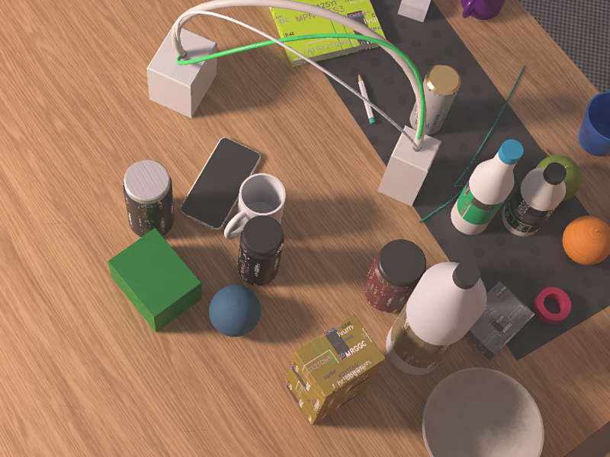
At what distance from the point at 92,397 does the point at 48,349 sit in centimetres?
9.5

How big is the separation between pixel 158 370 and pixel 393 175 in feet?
1.470

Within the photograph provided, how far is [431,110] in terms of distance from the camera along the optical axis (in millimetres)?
1520

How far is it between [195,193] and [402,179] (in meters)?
0.315

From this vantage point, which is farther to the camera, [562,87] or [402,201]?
[562,87]

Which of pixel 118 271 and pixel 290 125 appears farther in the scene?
pixel 290 125

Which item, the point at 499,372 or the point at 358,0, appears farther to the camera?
the point at 358,0

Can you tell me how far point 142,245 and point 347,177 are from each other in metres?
0.348

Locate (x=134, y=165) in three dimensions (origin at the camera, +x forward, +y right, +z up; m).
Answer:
(1.369, -0.235, 0.087)

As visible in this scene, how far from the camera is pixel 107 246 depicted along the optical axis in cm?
147.0

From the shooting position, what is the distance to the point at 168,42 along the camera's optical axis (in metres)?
1.505

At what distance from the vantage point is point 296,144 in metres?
1.567

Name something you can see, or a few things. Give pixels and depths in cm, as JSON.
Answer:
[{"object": "box", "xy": [333, 369], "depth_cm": 125.5}]

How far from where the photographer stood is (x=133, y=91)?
5.167 feet

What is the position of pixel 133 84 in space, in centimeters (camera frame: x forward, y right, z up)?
(158.0, -27.4, 22.9)

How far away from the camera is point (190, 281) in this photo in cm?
138.6

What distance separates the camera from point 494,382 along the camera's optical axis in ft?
4.633

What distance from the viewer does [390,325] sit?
146.5 cm
